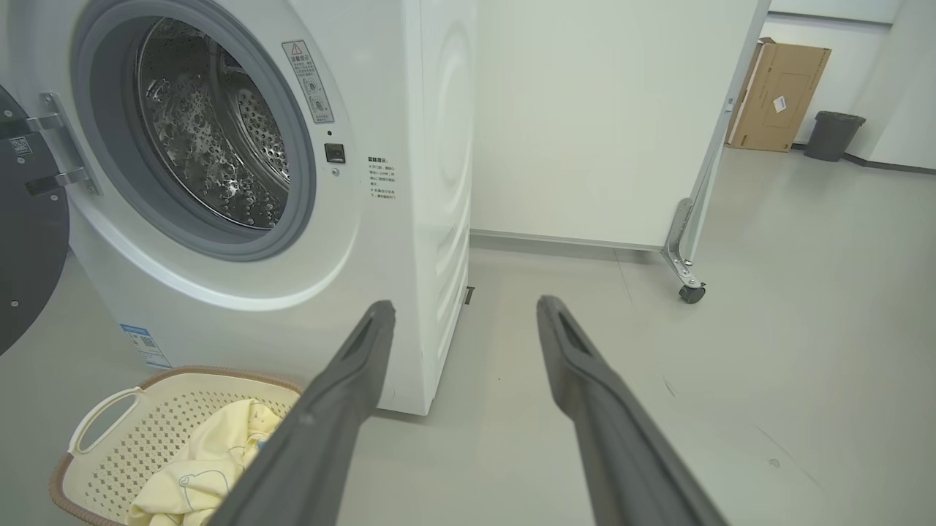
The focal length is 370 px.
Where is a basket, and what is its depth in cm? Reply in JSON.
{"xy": [110, 431], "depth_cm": 45.9}
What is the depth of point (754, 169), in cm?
204.3
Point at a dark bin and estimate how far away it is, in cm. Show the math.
Position in the image: (833, 136)
Edge pixels: (813, 129), (849, 142)
Size in pixels = √((849 - 813)² + (142 - 129)²) = 38 px
Real size ≈ 24.2 cm
Depth = focal length × real size / size in pixels = 370 × 24.2 / 38 = 235.6 cm
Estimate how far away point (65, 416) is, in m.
0.604
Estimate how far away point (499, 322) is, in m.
0.845
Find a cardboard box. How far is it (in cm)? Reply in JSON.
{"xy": [779, 94], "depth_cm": 230.5}
